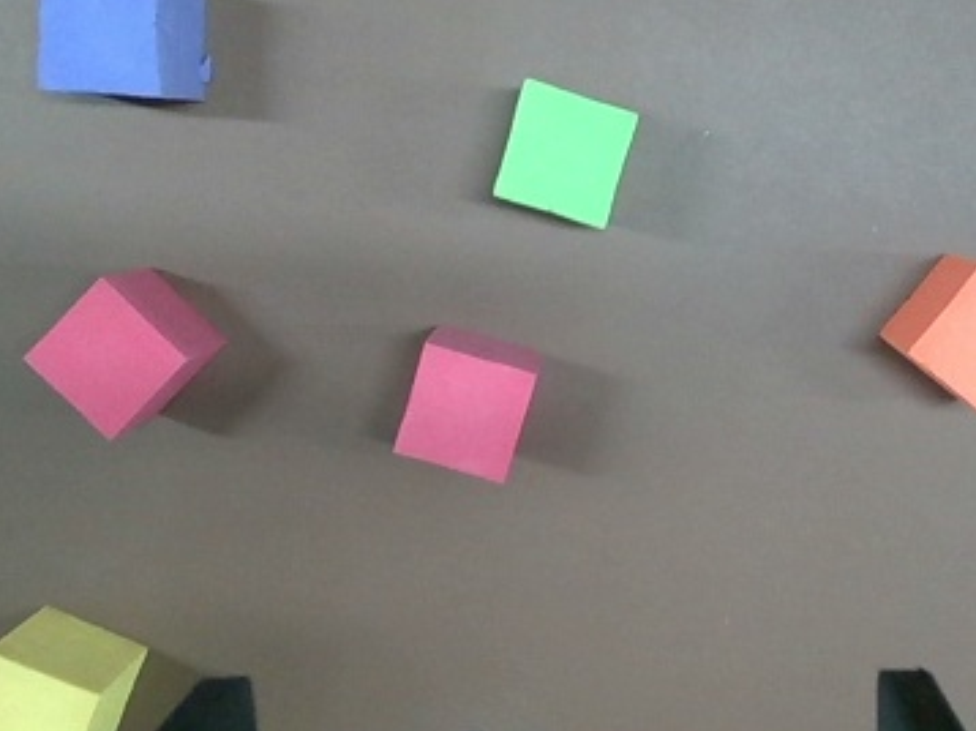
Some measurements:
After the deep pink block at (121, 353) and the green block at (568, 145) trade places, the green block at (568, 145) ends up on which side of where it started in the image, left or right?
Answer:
left
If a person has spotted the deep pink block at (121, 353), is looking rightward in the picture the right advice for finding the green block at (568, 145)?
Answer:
yes
